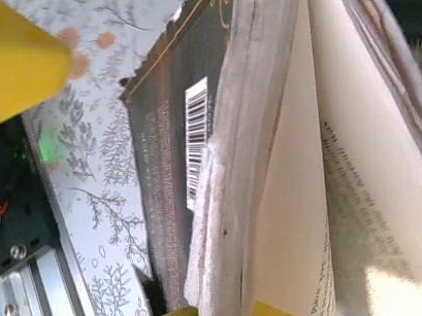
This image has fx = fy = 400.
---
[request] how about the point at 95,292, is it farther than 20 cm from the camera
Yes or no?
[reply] yes
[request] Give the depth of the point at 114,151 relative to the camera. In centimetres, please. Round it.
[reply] 36
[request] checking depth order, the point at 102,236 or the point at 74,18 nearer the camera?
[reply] point at 102,236
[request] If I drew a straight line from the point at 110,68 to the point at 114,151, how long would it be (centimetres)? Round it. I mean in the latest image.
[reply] 9
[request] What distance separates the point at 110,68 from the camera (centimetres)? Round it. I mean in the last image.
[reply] 40
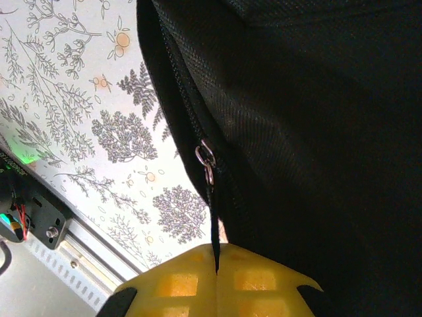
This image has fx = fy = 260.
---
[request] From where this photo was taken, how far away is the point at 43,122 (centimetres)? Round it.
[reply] 28
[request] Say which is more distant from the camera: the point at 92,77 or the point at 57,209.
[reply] point at 57,209
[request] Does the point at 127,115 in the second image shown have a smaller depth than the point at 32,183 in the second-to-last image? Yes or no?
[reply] yes
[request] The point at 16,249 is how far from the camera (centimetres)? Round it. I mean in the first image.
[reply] 35
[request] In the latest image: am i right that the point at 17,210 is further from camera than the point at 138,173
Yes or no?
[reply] yes
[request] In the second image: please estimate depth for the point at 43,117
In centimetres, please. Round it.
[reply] 27
